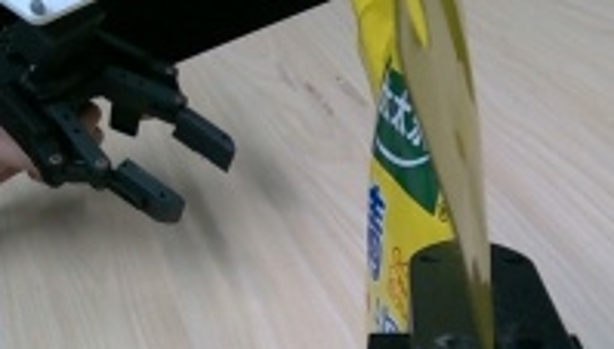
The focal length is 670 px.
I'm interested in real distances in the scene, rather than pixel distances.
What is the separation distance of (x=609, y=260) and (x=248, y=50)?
0.375 m

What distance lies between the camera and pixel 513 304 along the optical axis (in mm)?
84

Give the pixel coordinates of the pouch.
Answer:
(408, 134)

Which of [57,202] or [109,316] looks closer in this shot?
[109,316]

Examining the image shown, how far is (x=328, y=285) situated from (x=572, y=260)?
0.471ft

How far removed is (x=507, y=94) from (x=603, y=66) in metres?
0.076

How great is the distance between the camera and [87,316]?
0.429 m

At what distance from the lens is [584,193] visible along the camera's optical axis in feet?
1.316

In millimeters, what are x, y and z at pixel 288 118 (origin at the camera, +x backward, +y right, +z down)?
(-531, -12, -42)

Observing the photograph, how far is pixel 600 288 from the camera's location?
0.348m

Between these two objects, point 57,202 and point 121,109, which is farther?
point 57,202

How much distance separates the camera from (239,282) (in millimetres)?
420

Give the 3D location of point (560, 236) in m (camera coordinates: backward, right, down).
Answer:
(-0.382, 0.150, 0.036)

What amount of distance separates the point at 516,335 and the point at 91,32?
380 mm

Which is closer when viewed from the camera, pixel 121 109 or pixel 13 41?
pixel 13 41

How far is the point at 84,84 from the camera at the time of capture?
1.360 feet

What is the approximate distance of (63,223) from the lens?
19.80 inches

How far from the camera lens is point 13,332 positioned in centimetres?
43.5
